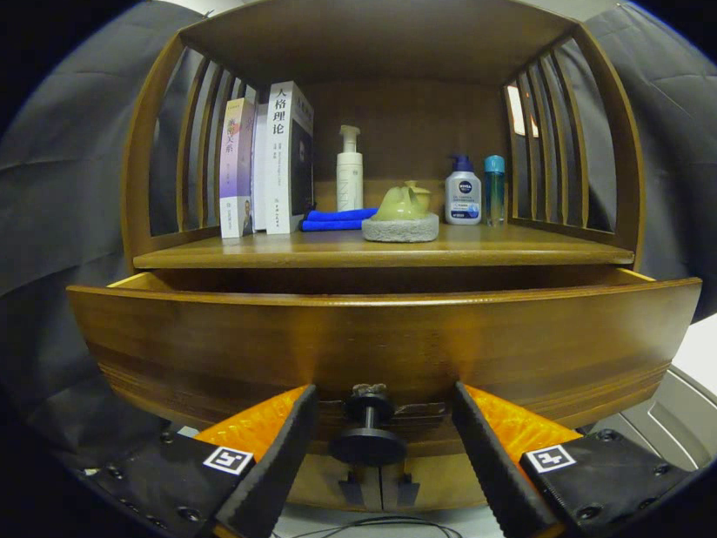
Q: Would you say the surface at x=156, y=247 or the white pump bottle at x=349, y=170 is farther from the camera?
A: The white pump bottle at x=349, y=170 is further.
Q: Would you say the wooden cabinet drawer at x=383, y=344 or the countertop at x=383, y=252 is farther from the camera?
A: The countertop is further.
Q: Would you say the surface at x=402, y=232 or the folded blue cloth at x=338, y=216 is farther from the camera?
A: The folded blue cloth at x=338, y=216 is further.
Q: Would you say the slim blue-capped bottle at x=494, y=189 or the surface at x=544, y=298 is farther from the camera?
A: The slim blue-capped bottle at x=494, y=189 is further.
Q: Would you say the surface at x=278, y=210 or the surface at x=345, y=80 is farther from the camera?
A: The surface at x=345, y=80 is further.
